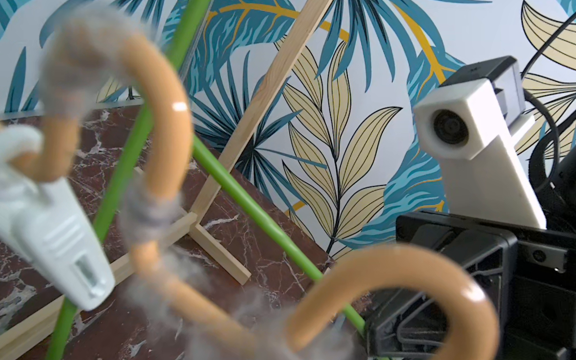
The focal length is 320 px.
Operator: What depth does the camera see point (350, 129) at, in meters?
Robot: 0.729 m
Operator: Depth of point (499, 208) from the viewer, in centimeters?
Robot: 18.2 cm
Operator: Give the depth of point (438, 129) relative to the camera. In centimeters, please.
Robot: 17.5 cm
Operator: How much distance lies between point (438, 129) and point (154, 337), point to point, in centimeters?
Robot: 40.6 cm
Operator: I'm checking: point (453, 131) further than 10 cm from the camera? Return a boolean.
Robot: true
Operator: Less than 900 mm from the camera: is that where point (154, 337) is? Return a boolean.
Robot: true
